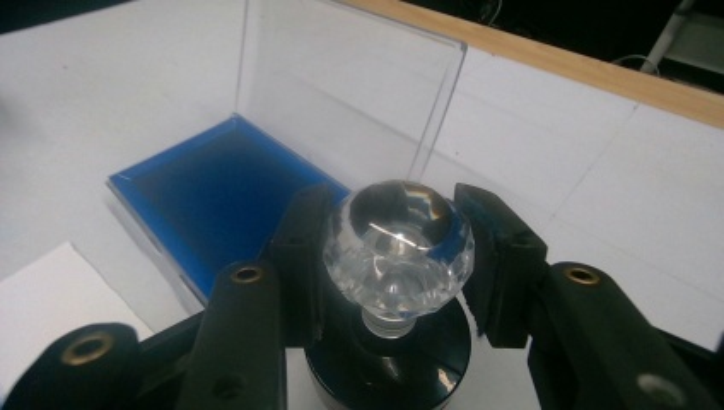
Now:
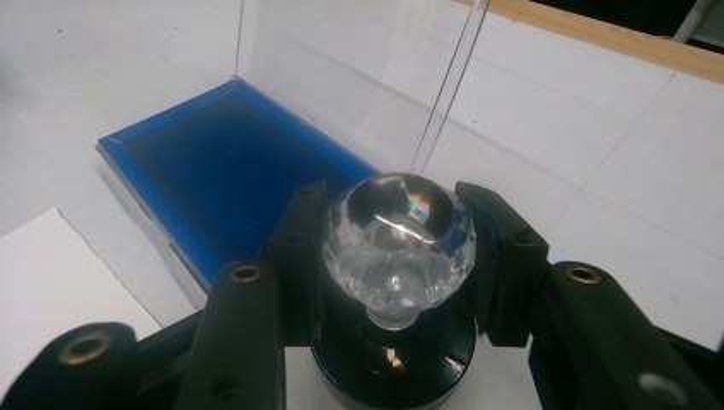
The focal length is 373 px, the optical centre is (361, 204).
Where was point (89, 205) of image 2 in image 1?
[100, 239]
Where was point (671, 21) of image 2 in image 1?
[644, 45]
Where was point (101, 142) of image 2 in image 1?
[111, 178]
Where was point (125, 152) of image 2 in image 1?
[134, 188]
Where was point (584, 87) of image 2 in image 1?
[557, 119]
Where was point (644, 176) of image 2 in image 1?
[611, 203]
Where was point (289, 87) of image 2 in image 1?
[285, 122]
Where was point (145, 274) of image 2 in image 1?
[157, 303]
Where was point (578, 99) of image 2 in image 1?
[551, 131]
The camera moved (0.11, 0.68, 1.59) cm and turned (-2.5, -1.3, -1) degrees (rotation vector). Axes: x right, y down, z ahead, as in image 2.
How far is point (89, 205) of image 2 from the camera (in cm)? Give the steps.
In image 1: (100, 239)
Lens distortion: small
Without the rotation = (100, 239) rotated by (2.5, 1.3, 1) degrees = (113, 218)
Disparity in x = 113 - 89 = 24 px
Pixels from centre = 113 - 361 = -248 px
Depth = (focal length * move right - pixels from centre * move ahead) / disparity = (373 * 0.11 - (-248) * 1.59) / 24 = (41.03 - (-394.32)) / 24 = 435.35 / 24 = 18.1 cm
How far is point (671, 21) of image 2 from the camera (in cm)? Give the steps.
In image 1: (644, 45)
Lens distortion: small
Without the rotation = (644, 45) rotated by (2.5, 1.3, 1) degrees = (666, 28)
Disparity in y = 28 - 21 = 7 px, too small to triangulate
Estimated depth ≈ 119.7 cm
